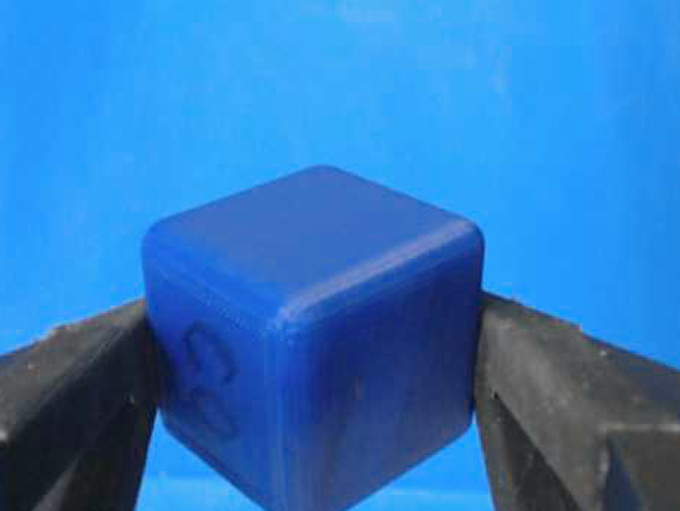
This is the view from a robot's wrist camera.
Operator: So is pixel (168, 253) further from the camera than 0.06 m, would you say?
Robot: Yes
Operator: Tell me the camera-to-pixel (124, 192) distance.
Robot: ~0.408 m
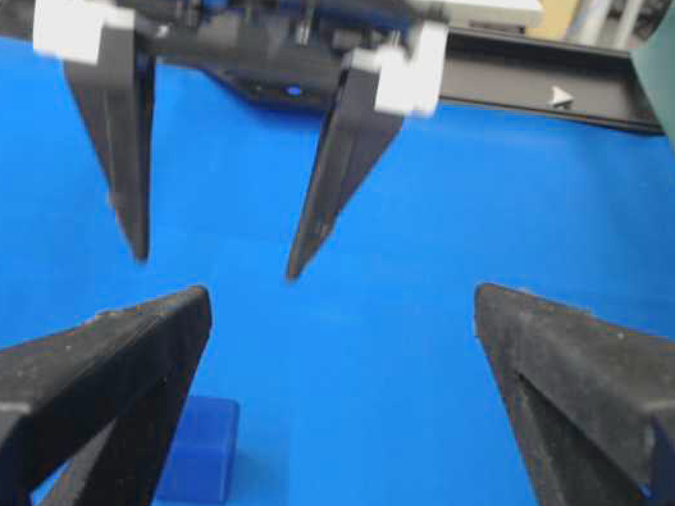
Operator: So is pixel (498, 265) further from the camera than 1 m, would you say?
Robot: No
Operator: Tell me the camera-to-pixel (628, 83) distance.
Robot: ~0.873 m
